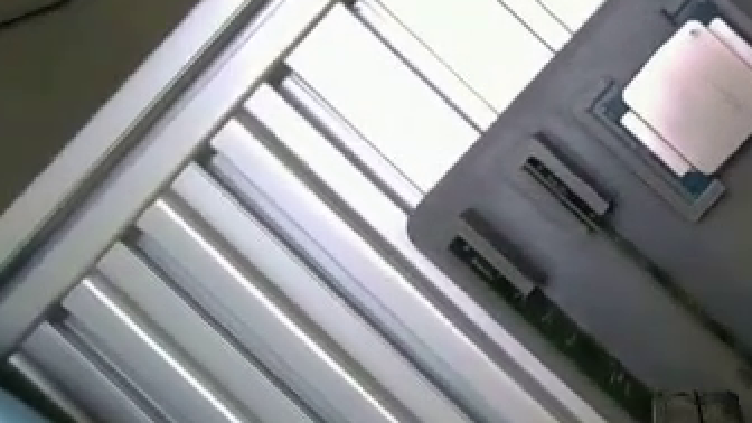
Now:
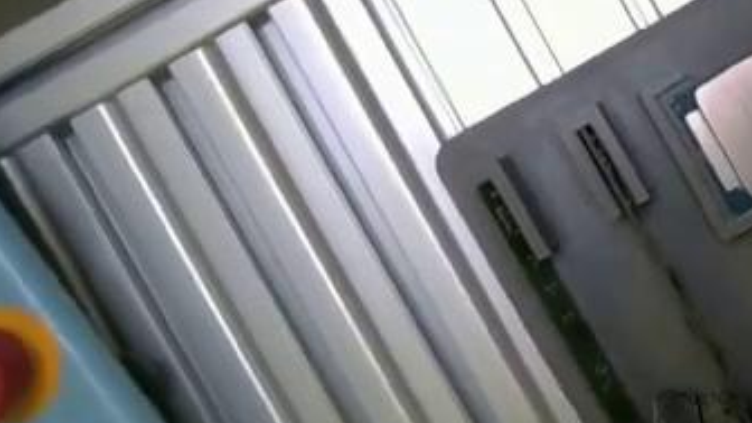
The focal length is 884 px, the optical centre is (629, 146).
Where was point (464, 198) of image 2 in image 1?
[443, 259]
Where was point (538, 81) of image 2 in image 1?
[479, 130]
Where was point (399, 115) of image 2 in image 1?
[361, 201]
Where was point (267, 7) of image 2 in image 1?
[209, 141]
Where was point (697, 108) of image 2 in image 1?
[628, 109]
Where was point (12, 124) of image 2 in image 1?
[11, 321]
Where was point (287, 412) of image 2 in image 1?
out of view
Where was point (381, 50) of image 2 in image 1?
[326, 147]
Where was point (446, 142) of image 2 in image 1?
[412, 212]
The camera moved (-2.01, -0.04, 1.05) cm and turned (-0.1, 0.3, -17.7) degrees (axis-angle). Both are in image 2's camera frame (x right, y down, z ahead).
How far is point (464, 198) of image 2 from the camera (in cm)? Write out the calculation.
Match in image 1: (443, 259)
Lens distortion: small
Corrected for the turn = (443, 259) rotated by (0.1, -0.3, 17.7) degrees = (413, 195)
Disparity in x = 413 − 464 = -51 px
Pixels from centre = 413 − 629 = -216 px
Depth = (focal length × move right − pixels from centre × move ahead) ÷ disparity = (884 × (-2.01) − (-216) × 1.05) ÷ (-51) = (-1776.84 − (-226.8)) ÷ (-51) = -1550.04 ÷ (-51) = 30.4 cm
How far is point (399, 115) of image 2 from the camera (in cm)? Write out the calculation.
Match in image 1: (361, 201)
Lens distortion: small
Corrected for the turn = (361, 201) rotated by (0.1, -0.3, 17.7) degrees = (352, 115)
Disparity in x = 352 − 399 = -47 px
Pixels from centre = 352 − 629 = -277 px
Depth = (focal length × move right − pixels from centre × move ahead) ÷ disparity = (884 × (-2.01) − (-277) × 1.05) ÷ (-47) = (-1776.84 − (-290.85)) ÷ (-47) = -1485.99 ÷ (-47) = 31.6 cm
